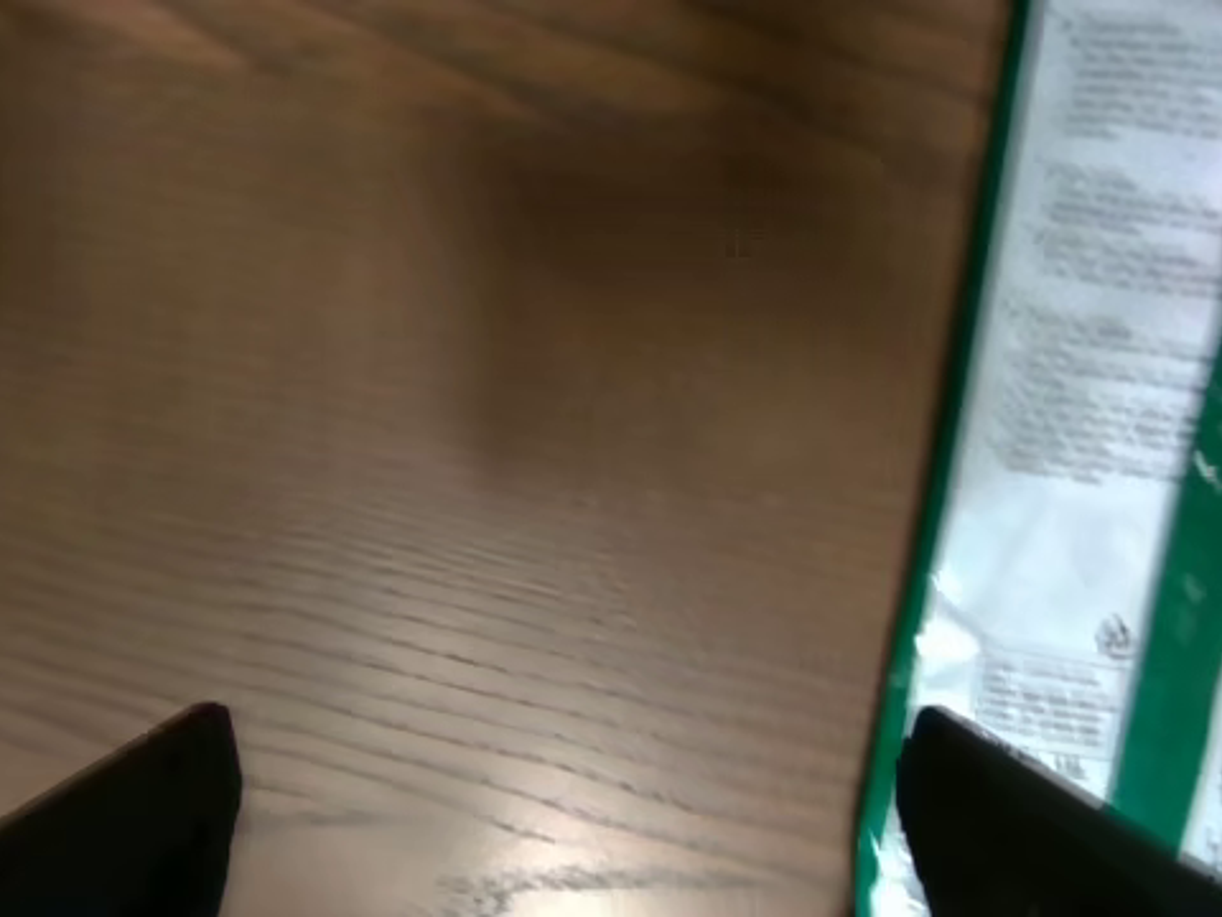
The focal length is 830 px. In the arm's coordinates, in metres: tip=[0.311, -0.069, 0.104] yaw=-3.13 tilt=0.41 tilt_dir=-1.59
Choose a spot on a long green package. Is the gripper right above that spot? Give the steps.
Long green package: at (1134, 625)
Spot straight below the gripper: (551, 577)
Error right in the image ≈ 0.137 m
Error up in the image ≈ -0.008 m
Image right, in the arm's axes = (cos(yaw), sin(yaw)) = (cos(-3.13), sin(-3.13)) = (-1.000, -0.012)
Image up, in the arm's axes = (-sin(yaw), cos(yaw)) = (0.012, -1.000)
Move = error right · image right + error up · image up = 0.137 · (-1.000, -0.012) + (-0.008) · (0.012, -1.000) = (-0.137, 0.006) m
Target = tip + move = (0.311, -0.069) + (-0.137, 0.006) = (0.174, -0.063) m
Distance to move = √((-0.137)² + 0.006²) = 0.137 m
Lined up (within 0.02 m)? 0.137 ≥ 0.02, so no
